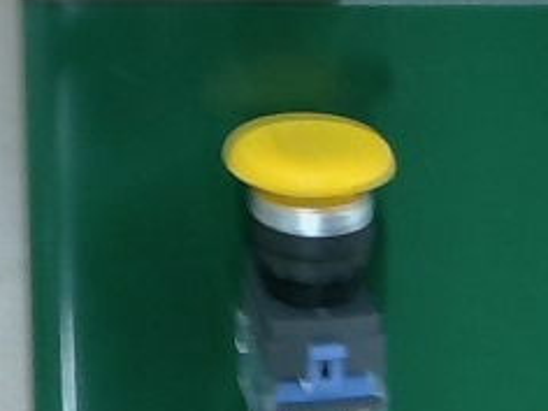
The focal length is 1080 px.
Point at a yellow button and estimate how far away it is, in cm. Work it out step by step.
Pixel: (300, 159)
Edge pixels: (224, 159), (393, 159)
Size in the image = 393 - 224 = 169 px
Real size ≈ 4.1 cm
Depth = focal length * real size / size in the image = 1080 * 4.1 / 169 = 26.2 cm
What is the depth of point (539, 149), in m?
0.282
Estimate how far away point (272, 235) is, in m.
0.262
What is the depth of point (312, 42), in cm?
27.0
